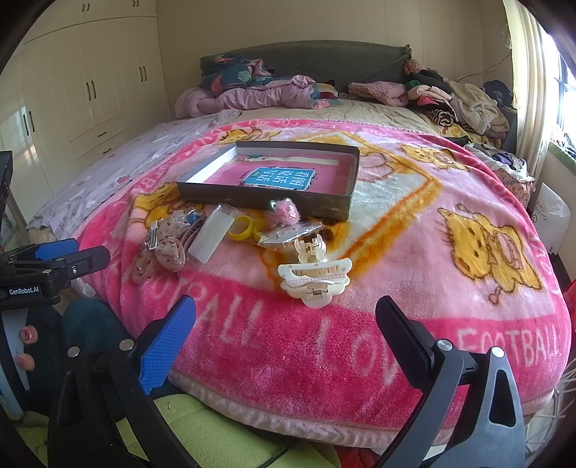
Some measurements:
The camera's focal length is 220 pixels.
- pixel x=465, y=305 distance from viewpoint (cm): 18
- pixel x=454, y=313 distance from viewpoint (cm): 18
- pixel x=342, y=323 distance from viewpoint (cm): 20
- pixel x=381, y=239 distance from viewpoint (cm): 27
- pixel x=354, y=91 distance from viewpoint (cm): 150
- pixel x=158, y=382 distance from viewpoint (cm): 6
